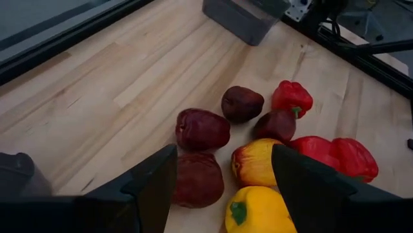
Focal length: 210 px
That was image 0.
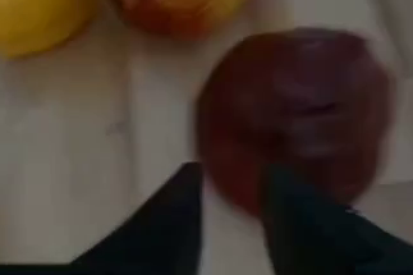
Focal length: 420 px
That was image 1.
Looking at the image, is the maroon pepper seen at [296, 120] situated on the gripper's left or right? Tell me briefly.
Easy: right.

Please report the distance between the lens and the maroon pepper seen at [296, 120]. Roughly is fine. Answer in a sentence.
Its depth is about 0.13m.

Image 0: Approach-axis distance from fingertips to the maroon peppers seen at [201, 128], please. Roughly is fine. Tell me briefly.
0.18m more.

